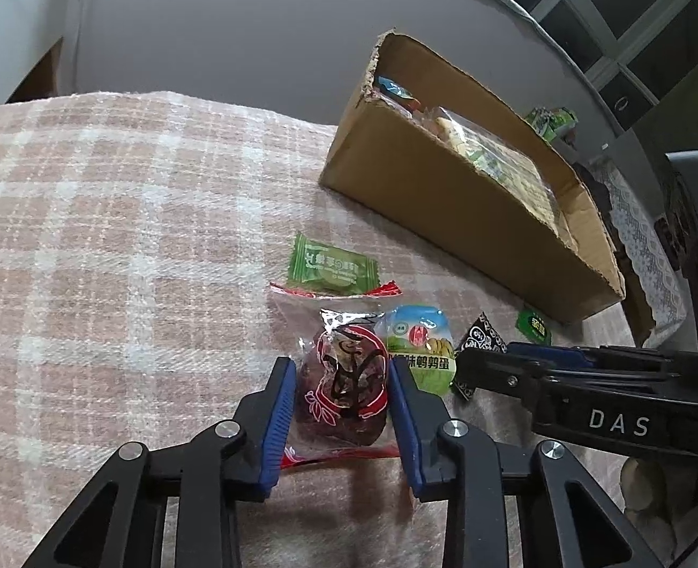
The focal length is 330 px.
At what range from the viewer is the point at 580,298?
8.17 inches

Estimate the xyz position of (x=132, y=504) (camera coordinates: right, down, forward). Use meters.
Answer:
(-0.045, 0.046, 0.046)

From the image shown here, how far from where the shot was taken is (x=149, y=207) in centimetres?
12.7

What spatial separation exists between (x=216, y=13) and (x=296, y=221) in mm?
520

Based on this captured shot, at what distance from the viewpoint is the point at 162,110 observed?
15.1 centimetres

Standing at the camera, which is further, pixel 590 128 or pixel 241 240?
pixel 590 128

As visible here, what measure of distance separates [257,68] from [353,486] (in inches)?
25.93

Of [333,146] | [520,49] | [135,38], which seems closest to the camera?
[333,146]

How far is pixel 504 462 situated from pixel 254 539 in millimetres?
91

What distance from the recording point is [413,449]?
74 millimetres

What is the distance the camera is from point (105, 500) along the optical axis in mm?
46

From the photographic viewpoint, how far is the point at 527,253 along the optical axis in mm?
184

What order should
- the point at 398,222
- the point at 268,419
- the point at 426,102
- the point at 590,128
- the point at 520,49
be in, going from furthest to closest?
the point at 590,128 > the point at 520,49 > the point at 426,102 > the point at 398,222 > the point at 268,419

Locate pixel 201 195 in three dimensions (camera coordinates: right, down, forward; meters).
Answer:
(-0.070, -0.042, 0.143)

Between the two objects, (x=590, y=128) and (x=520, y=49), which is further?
(x=590, y=128)

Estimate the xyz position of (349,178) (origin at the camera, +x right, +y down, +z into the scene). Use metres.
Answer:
(0.000, -0.057, 0.172)

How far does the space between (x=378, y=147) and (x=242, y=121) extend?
0.295 feet

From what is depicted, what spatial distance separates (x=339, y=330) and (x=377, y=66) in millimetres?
246

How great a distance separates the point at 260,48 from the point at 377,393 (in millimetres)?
620

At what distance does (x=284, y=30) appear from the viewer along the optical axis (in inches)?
17.87

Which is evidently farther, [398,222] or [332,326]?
[398,222]

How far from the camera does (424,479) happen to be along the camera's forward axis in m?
0.065

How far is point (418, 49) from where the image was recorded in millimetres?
232
